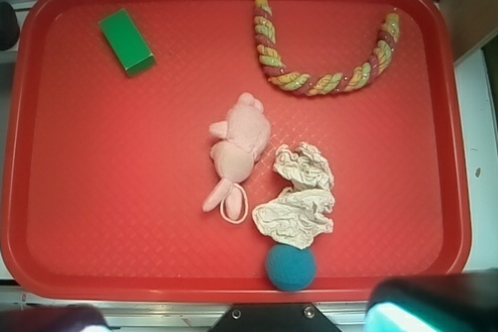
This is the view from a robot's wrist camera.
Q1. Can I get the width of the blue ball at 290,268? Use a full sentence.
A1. The breadth of the blue ball at 290,268 is about 0.040 m.

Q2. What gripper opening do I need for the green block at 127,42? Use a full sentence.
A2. A grasp on the green block at 127,42 requires a jaw opening of about 0.030 m.

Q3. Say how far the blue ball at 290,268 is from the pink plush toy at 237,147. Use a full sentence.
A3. The pink plush toy at 237,147 lies at a distance from the blue ball at 290,268 of about 0.104 m.

